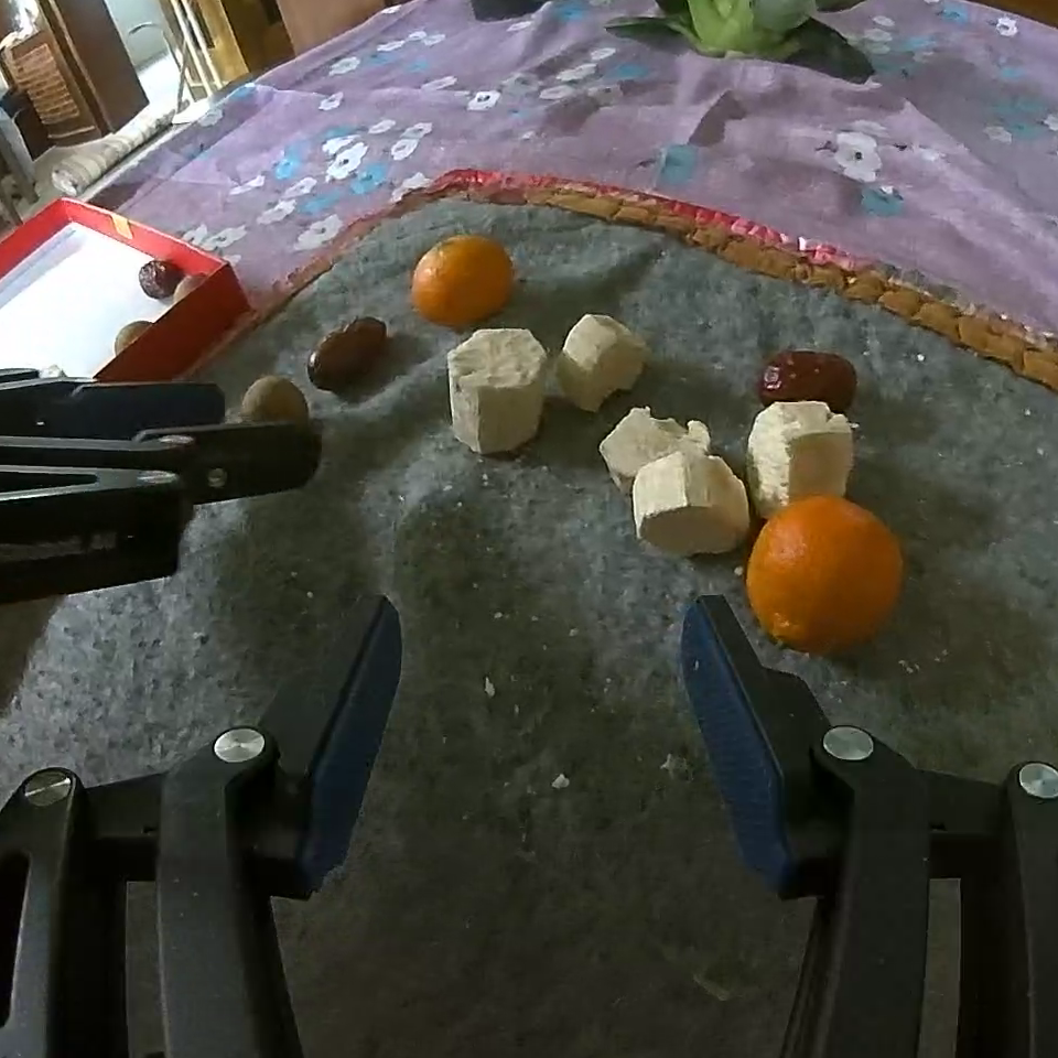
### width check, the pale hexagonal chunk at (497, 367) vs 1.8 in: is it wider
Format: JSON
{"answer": false}

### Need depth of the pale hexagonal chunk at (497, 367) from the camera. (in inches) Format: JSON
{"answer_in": 7.0}

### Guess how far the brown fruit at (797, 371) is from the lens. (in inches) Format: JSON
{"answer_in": 6.8}

